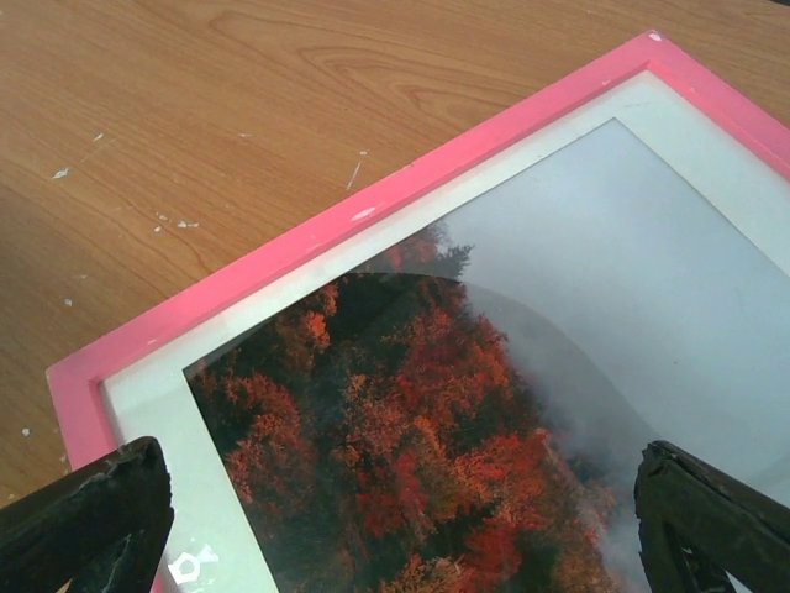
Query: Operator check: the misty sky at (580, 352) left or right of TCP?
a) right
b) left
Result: a
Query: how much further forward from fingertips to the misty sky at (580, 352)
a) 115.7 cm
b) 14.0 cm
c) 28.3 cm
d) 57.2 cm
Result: b
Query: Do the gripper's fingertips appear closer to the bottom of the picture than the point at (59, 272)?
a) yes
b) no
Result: a
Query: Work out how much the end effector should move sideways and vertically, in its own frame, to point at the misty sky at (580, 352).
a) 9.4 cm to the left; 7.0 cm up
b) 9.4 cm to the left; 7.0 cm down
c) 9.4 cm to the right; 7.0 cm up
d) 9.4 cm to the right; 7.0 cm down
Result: d
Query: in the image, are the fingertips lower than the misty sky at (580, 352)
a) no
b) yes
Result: b
